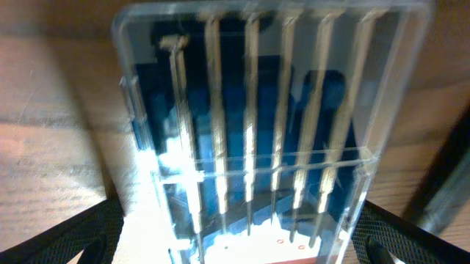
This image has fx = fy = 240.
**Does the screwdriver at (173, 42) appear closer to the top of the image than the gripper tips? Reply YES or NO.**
YES

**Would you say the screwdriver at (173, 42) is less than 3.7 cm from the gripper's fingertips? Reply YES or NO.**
NO

